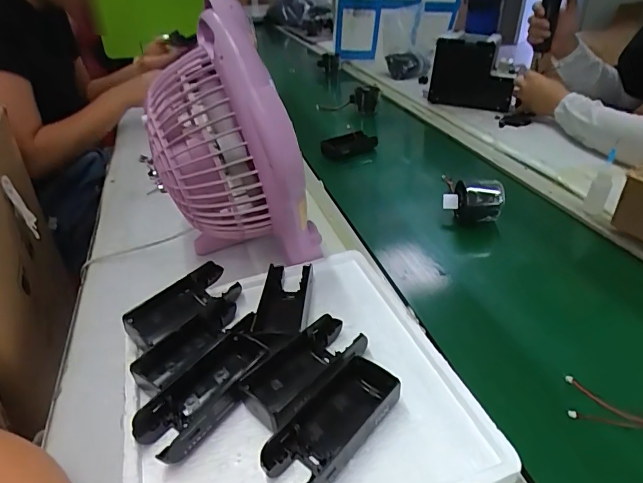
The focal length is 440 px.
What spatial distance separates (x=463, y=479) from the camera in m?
0.292

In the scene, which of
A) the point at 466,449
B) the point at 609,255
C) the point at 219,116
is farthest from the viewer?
the point at 609,255

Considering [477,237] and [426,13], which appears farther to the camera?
[426,13]

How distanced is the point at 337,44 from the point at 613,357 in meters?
1.424

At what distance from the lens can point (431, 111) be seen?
100.8 cm

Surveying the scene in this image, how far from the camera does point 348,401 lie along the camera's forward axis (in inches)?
13.70

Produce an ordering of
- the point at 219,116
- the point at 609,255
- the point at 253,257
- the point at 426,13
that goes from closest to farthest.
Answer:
the point at 219,116, the point at 253,257, the point at 609,255, the point at 426,13

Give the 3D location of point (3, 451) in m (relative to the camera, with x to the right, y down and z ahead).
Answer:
(-0.206, 0.136, 0.287)

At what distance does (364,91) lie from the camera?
108.9 centimetres

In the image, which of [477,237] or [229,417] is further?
[477,237]

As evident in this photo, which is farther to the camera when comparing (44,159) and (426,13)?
(426,13)

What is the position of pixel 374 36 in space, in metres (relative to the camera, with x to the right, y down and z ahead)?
(0.208, -0.801, 1.729)

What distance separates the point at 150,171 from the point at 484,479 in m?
0.665

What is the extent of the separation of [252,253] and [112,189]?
0.300 m

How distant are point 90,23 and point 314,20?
1.235 metres

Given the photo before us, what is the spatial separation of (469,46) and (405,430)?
3.003 feet

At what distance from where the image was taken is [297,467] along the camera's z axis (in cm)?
30.8

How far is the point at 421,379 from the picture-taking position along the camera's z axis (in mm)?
363

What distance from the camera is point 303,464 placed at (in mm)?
310

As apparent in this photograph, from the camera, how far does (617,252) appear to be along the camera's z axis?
61.6 centimetres

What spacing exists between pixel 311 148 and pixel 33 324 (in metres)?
0.861

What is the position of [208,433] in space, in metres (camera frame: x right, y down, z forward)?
(-0.083, 0.142, 0.326)

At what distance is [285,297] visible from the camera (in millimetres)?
458
